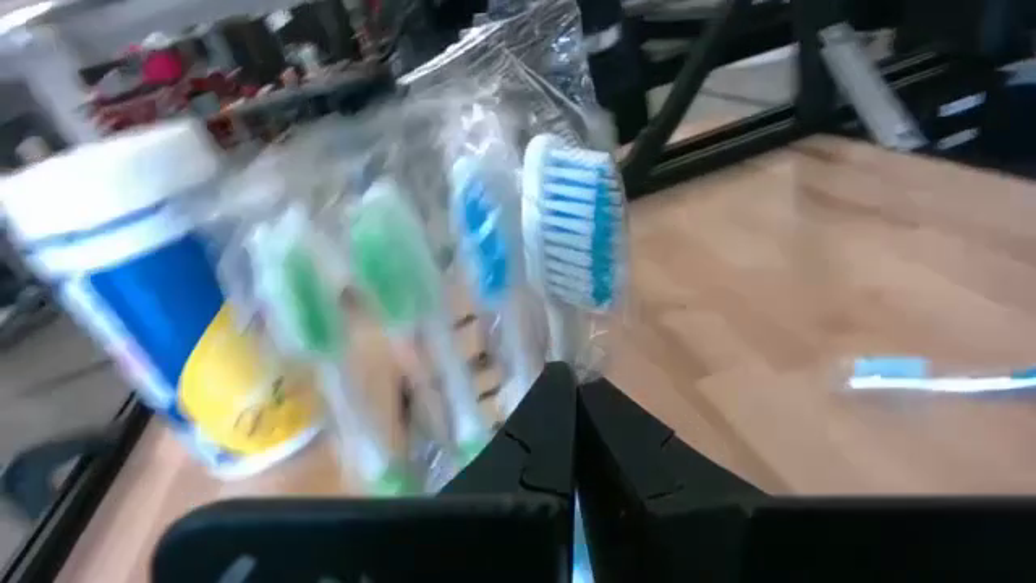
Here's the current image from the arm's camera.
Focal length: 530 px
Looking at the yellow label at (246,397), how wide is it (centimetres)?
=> 8.2 cm.
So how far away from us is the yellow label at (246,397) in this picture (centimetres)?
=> 31.5 cm.
